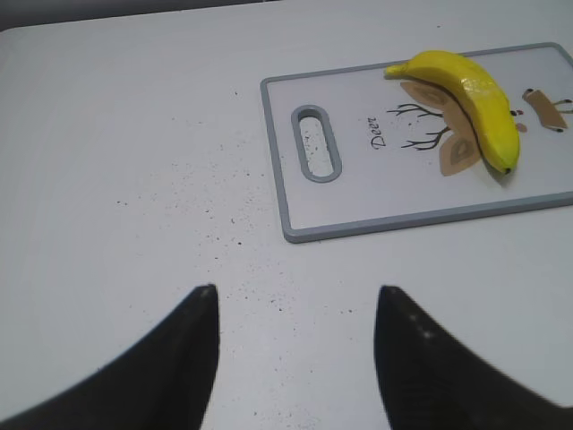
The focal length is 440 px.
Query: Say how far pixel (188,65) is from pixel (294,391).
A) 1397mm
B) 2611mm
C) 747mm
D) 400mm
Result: D
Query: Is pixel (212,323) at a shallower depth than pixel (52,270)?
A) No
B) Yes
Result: B
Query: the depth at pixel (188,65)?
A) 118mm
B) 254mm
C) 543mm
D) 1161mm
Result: C
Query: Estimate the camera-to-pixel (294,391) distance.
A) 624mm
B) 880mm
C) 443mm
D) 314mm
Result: D
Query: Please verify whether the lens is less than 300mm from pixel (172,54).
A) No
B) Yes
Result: A
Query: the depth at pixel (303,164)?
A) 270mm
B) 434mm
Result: B
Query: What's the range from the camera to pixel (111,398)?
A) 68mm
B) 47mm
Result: A
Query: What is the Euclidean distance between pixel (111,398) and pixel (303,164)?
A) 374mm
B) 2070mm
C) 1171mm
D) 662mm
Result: A
